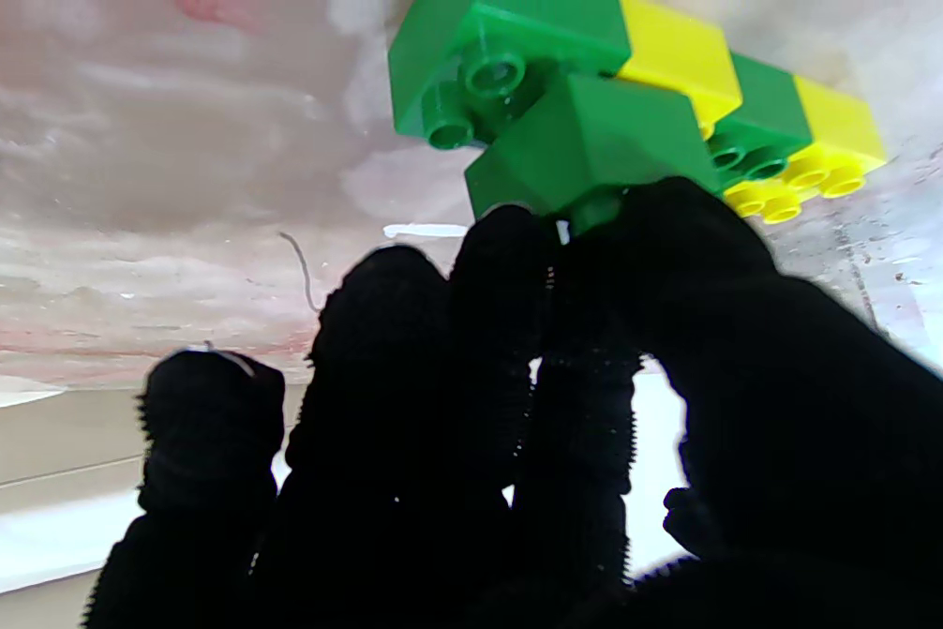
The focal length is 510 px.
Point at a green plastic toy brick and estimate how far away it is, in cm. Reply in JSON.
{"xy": [761, 132], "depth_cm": 10.9}
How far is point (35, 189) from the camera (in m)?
0.141
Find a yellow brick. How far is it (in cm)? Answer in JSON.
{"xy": [829, 167], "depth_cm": 12.4}
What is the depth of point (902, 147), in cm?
15.7
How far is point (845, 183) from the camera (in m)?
0.129
